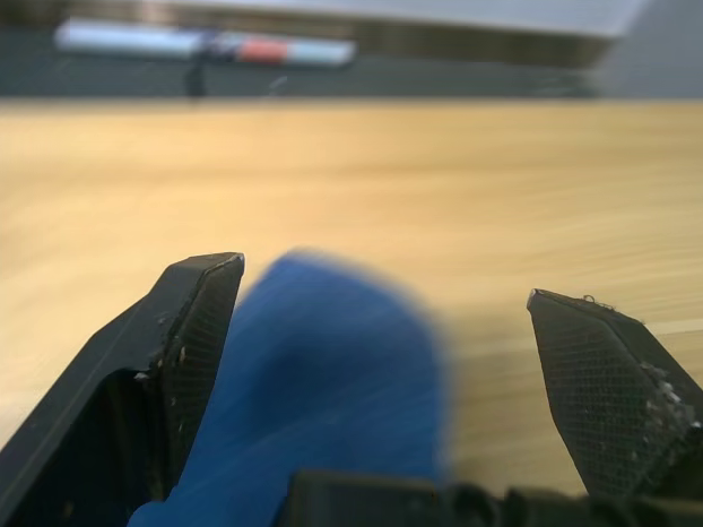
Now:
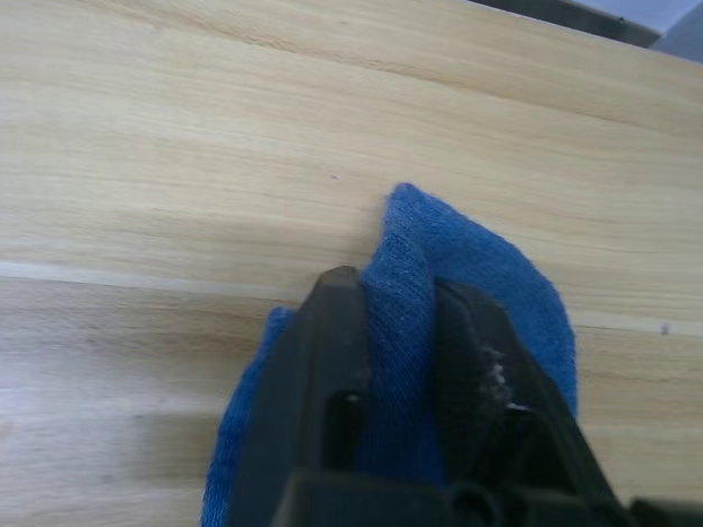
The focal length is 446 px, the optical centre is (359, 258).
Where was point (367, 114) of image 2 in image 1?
[336, 221]
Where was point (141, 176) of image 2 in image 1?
hidden
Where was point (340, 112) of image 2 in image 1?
[314, 225]
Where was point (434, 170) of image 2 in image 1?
[399, 254]
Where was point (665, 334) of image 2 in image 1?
hidden
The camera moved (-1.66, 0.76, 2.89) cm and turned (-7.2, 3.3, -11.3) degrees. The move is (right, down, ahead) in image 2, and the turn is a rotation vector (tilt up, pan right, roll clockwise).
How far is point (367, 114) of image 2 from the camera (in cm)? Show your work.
Same point in image 1: (336, 221)
Lens distortion: small
With the camera's turn undone = (336, 221) rotated by (7.2, -3.3, 11.3) degrees = (323, 157)
Parallax in x = 323 − 367 = -44 px
Pixels from centre = 323 − 359 = -36 px
Depth = (focal length × move right − pixels from centre × move ahead) ÷ parallax = (446 × (-1.66) − (-36) × 2.89) ÷ (-44) = (-740.36 − (-104.04)) ÷ (-44) = -636.32 ÷ (-44) = 14.5 cm
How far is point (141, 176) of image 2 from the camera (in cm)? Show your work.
Same point in image 1: hidden, so can't triangulate
Depth by eye ≈ 11.8 cm
